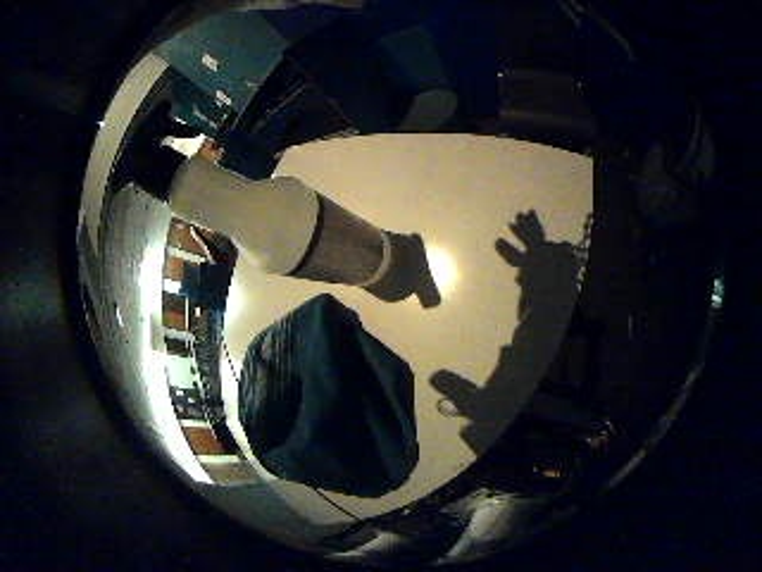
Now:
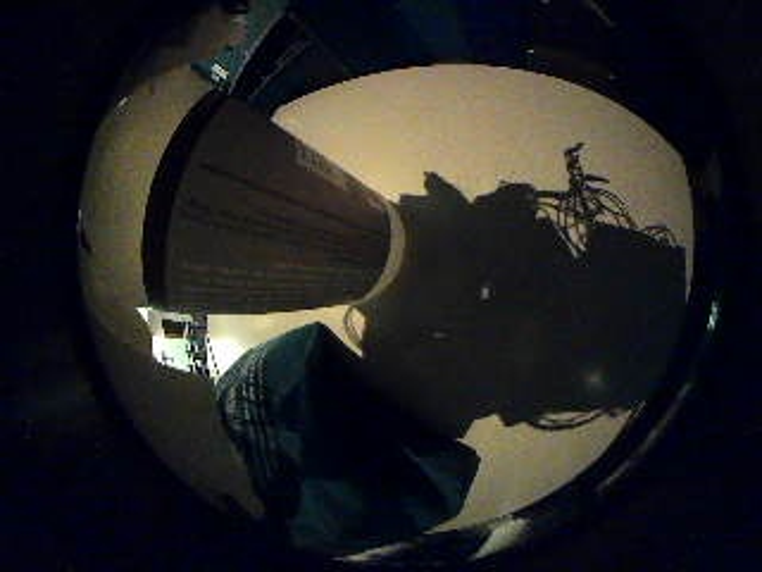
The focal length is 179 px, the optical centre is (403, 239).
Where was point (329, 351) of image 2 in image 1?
[331, 303]
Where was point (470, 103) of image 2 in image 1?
[404, 167]
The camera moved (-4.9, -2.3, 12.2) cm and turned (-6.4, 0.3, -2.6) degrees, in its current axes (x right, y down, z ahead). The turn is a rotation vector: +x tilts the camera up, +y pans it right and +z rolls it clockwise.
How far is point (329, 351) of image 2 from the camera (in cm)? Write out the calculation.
Match in image 1: (331, 303)
Lens distortion: too large to triangulate
Depth ≈ 10.6 cm
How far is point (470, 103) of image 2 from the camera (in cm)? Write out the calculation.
Match in image 1: (404, 167)
Lens distortion: too large to triangulate
Depth ≈ 12.0 cm
